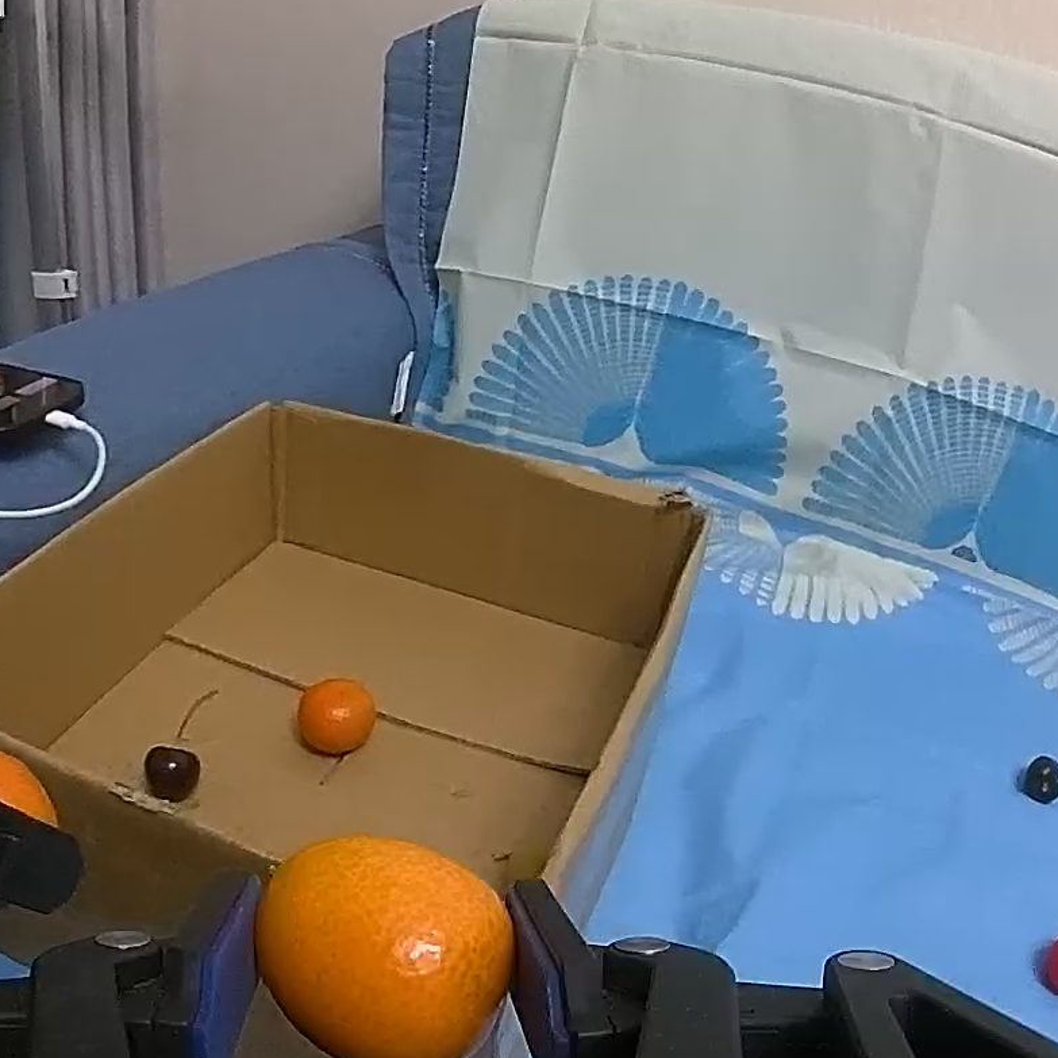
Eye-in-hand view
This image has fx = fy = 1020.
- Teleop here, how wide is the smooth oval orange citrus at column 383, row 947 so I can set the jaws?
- About 0.033 m across.
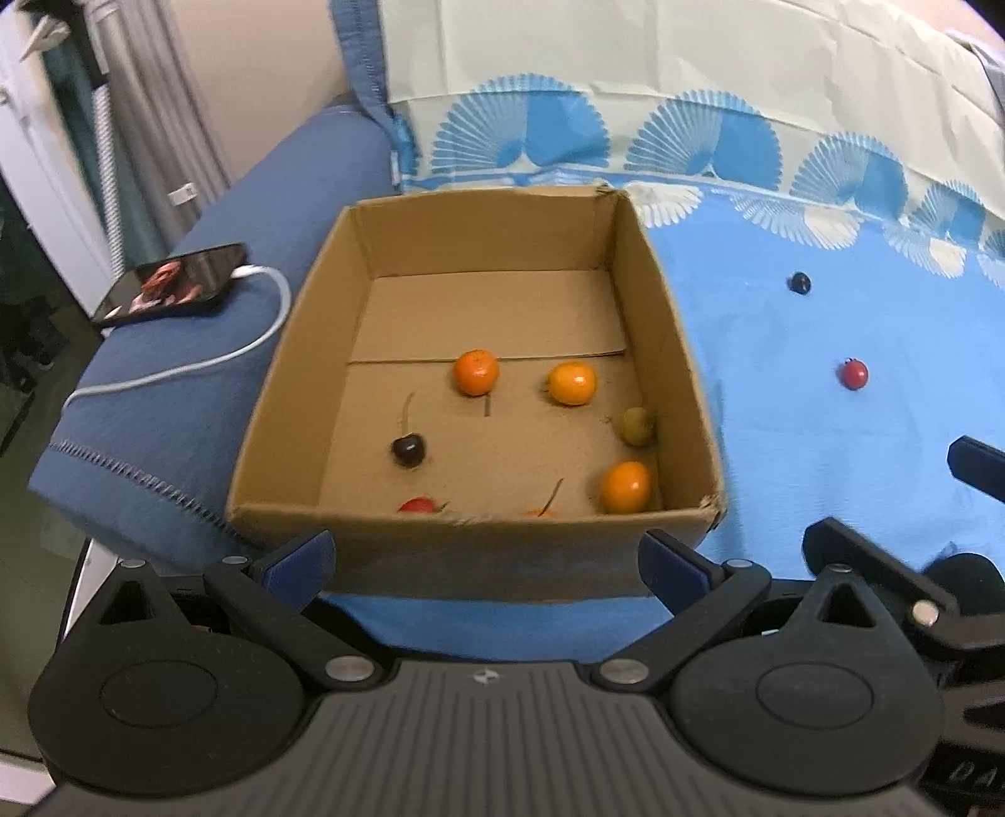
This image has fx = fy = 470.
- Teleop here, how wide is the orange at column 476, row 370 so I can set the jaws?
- About 0.038 m across.
